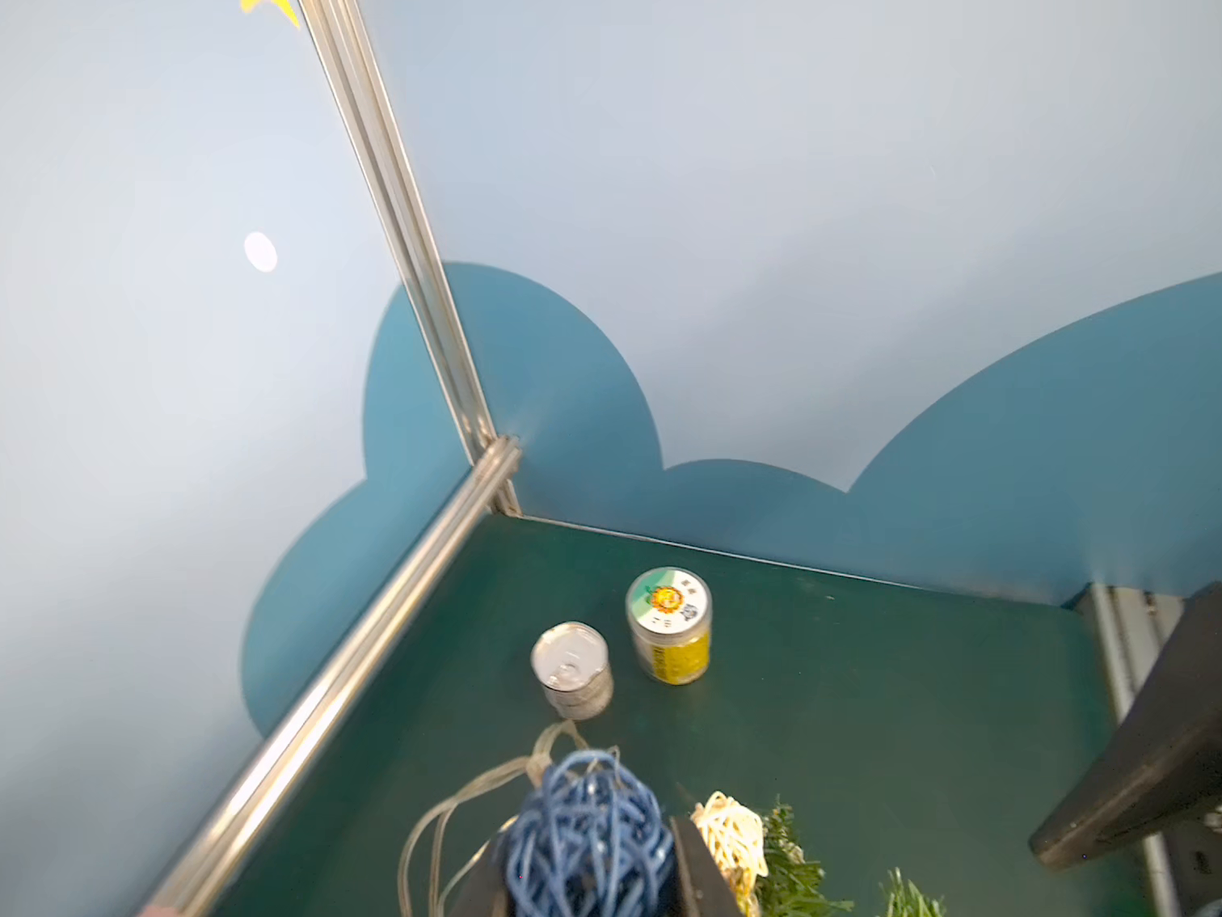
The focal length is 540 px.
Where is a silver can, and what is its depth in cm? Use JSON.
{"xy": [570, 665], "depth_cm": 53.6}
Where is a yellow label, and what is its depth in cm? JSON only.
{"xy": [678, 661], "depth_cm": 54.7}
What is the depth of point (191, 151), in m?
0.379
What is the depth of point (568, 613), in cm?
64.4
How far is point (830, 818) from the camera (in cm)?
46.7
